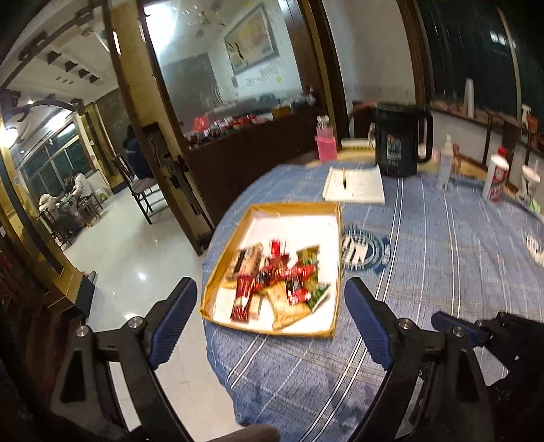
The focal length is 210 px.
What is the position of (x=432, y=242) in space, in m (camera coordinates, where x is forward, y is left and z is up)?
(0.354, -0.353, -0.040)

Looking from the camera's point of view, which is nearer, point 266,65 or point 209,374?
point 209,374

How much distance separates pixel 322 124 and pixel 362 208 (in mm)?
427

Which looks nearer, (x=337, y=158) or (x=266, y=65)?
(x=337, y=158)

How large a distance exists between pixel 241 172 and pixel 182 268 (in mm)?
919

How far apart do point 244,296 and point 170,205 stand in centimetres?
128.7

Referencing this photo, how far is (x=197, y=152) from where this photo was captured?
129.4 cm

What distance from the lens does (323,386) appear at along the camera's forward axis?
21.7 cm

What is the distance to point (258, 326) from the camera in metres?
0.315

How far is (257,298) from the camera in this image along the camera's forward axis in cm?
35.0

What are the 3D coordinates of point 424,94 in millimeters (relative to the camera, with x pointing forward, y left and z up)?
(1056, -1202, 1011)

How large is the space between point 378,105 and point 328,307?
587 millimetres

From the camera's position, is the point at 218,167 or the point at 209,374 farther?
the point at 218,167

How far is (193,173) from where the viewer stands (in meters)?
1.357

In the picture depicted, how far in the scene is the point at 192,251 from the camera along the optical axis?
174.4 centimetres

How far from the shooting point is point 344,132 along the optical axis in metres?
1.847

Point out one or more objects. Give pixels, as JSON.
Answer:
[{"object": "shallow yellow-rimmed tray", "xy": [335, 265]}]

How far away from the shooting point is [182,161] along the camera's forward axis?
1321 millimetres
